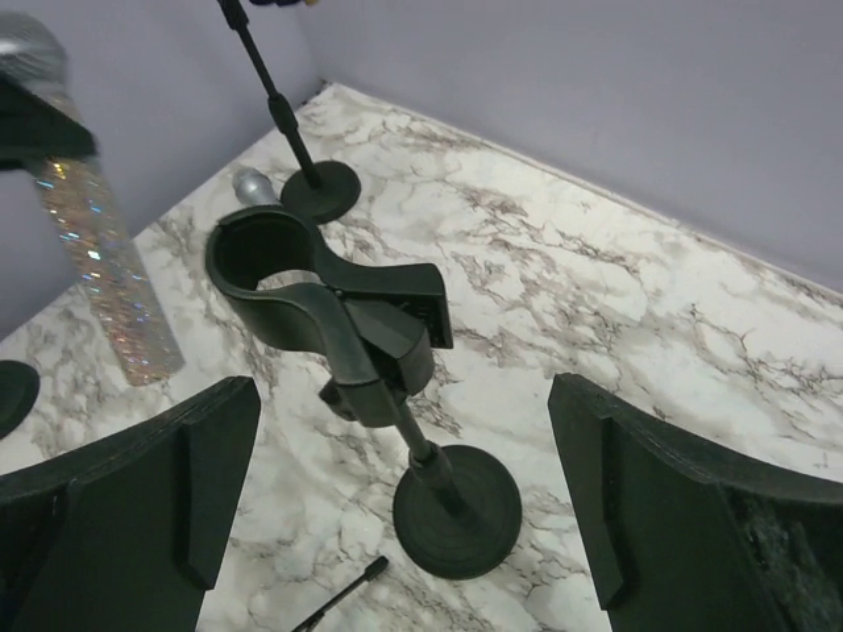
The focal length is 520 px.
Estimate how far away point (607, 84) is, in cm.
51.4
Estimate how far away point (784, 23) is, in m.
0.38
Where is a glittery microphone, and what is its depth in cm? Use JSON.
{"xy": [77, 198], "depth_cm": 30.6}
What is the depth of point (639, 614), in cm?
9.1
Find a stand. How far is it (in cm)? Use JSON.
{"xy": [323, 190], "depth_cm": 67.4}
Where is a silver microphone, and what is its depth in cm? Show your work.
Location: (253, 187)
Edge pixels: (233, 187), (272, 185)
Apparent span = sqrt((272 - 233)**2 + (187 - 185)**2) = 39 px
Real span ~ 5.1 cm
Distance = focal length * real span / apparent span = 520 * 5.1 / 39 = 68.0 cm
